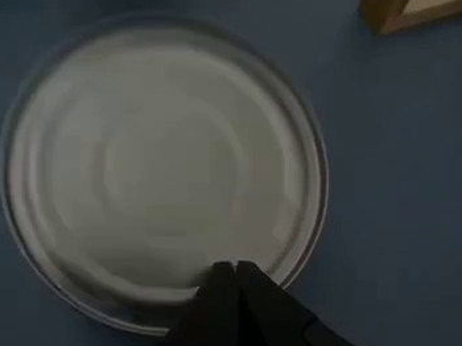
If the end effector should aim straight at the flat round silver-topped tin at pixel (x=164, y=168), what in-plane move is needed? left: 1.8 cm, then up: 2.2 cm
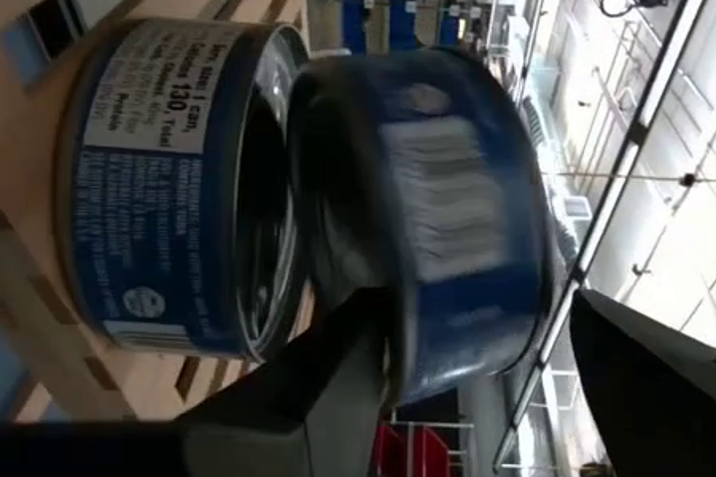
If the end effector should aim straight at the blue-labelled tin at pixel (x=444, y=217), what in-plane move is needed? left: 0.8 cm, then up: 2.1 cm
